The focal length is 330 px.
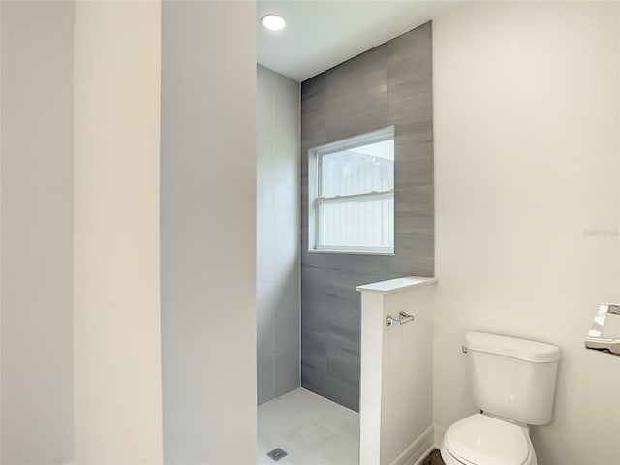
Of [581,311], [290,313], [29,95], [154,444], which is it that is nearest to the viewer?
[154,444]

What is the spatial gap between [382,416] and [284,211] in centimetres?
165

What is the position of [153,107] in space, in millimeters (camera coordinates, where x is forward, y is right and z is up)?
(506, -241, 193)

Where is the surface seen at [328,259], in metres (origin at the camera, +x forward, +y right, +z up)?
(2.63, 0.15, -0.21)

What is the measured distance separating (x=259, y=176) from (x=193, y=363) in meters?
2.12

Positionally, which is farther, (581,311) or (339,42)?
(339,42)

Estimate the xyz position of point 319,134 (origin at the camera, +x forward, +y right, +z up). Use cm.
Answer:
(271, 8, 81)

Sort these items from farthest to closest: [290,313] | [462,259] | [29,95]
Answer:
1. [290,313]
2. [462,259]
3. [29,95]

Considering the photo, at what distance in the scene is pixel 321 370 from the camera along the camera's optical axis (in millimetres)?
2695

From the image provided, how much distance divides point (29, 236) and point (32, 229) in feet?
0.06

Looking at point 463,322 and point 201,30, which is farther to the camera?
point 463,322

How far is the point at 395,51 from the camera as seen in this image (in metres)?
2.21

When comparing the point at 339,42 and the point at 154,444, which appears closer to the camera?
the point at 154,444

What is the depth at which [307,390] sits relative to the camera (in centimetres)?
280

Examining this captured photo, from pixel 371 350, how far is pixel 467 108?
1469 millimetres

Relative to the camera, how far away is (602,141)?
4.96 feet

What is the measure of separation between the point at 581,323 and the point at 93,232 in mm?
2000

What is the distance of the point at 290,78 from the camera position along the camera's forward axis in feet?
9.12

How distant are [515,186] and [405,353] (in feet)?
3.49

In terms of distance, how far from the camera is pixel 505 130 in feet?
5.82

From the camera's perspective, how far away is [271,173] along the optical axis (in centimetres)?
263

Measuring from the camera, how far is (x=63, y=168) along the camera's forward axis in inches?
31.3

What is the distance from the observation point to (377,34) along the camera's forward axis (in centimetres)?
217
